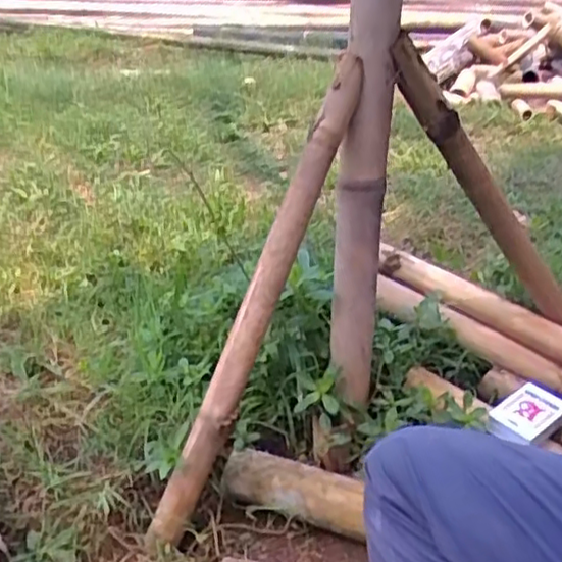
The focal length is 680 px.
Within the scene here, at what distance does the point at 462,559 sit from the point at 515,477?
7.1 centimetres

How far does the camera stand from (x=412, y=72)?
30.28 inches

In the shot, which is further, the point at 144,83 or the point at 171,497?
the point at 144,83

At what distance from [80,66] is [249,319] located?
206.3 centimetres

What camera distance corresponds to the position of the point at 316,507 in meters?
0.795

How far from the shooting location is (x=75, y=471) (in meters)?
0.809

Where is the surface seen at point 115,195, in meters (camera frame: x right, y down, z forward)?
(-0.356, -0.184, 1.472)

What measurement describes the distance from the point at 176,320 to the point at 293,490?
0.944ft

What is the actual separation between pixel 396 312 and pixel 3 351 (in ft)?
1.903

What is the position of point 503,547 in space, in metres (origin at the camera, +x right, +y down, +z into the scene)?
(0.157, 0.188, 0.483)

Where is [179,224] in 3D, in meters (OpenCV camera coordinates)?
(-0.195, -0.107, 1.303)

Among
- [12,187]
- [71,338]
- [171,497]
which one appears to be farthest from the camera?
[12,187]

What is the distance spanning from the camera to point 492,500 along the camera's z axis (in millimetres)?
502

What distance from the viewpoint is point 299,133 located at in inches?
77.22

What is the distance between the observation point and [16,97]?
213.8 centimetres

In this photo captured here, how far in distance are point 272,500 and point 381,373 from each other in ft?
0.790

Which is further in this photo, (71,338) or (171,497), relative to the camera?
(71,338)

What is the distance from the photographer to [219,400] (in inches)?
29.72

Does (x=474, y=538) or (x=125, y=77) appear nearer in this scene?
(x=474, y=538)

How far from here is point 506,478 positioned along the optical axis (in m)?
0.509

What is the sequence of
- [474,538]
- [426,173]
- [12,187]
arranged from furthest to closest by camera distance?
1. [426,173]
2. [12,187]
3. [474,538]

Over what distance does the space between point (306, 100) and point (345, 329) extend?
1428 mm

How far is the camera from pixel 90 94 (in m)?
2.198
